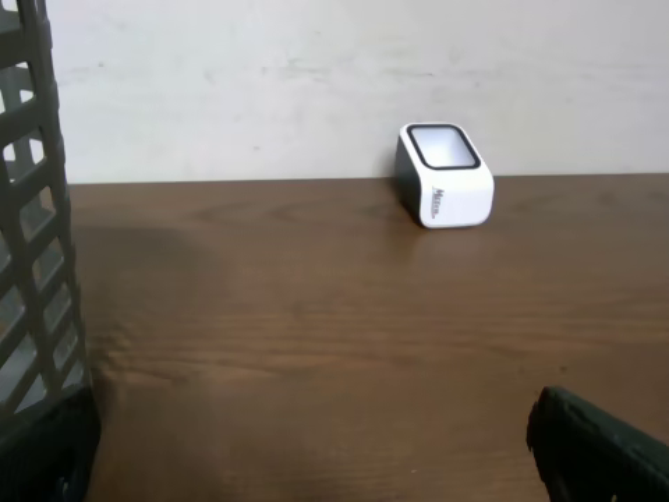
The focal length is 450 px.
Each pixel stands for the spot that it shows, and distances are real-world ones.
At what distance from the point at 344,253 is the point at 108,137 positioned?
0.34 m

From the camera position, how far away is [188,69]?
536mm

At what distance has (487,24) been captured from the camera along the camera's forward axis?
56.7 cm

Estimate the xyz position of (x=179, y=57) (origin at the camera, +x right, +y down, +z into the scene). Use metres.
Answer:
(-0.186, -0.230, 0.529)

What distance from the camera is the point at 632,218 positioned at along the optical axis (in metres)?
0.58

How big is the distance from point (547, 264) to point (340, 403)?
28.8cm

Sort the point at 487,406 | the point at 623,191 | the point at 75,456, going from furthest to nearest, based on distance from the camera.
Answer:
the point at 623,191
the point at 487,406
the point at 75,456

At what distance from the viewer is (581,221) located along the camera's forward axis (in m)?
0.57

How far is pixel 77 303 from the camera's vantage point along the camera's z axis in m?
0.21

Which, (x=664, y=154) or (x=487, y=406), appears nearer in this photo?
(x=487, y=406)

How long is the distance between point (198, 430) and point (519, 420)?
20.9 centimetres

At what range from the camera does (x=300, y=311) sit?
38.5 centimetres

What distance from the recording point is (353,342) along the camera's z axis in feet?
1.17

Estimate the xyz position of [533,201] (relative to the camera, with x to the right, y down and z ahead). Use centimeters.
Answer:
(26.0, -6.5, 60.6)

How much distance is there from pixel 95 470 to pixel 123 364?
0.270 ft

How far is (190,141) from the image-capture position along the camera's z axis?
22.76 inches

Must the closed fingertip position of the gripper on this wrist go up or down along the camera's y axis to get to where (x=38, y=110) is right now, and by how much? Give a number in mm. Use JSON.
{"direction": "up", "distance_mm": 85}

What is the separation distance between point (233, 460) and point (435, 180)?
1.156 ft

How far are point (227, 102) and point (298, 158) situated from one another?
11.7 centimetres

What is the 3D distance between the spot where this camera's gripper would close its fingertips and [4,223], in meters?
0.12

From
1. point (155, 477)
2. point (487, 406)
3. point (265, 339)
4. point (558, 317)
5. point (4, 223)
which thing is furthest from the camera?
point (558, 317)

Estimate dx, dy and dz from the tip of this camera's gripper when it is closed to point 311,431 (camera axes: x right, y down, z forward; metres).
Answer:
(-0.009, 0.080, 0.190)

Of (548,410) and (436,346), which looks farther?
(436,346)

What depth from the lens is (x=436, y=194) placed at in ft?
1.64

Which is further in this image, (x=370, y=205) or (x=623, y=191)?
(x=623, y=191)

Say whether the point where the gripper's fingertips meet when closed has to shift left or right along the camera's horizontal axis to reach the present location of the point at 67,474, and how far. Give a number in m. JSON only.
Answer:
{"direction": "left", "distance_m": 0.046}

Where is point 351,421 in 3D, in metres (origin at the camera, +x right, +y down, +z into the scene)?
(0.011, 0.111, 0.293)
